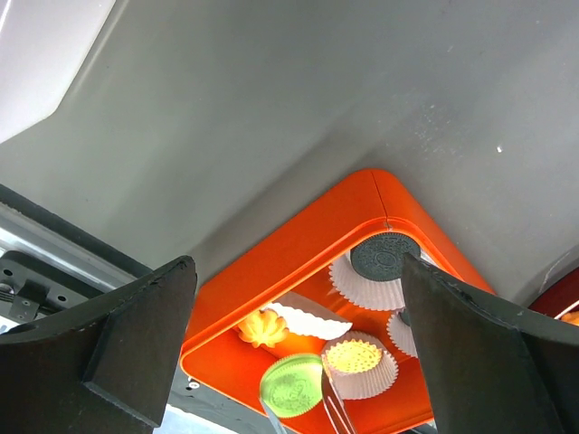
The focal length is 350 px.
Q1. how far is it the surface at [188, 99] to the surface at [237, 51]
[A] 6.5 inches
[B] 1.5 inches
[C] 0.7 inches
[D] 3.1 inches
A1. B

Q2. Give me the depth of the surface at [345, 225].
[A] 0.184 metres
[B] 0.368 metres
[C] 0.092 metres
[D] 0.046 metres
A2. A

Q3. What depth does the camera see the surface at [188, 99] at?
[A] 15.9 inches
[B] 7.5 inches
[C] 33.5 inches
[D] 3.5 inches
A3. B

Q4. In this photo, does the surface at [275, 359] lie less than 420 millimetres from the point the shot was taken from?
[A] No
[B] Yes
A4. B

